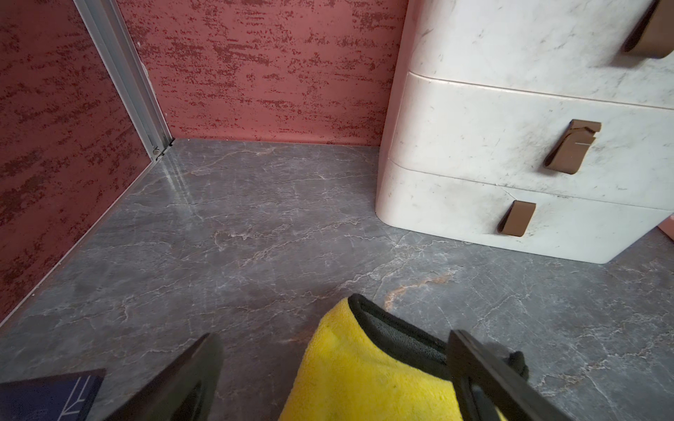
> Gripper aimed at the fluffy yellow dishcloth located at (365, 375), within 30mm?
no
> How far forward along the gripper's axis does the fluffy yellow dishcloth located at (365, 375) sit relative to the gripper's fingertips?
about 28mm
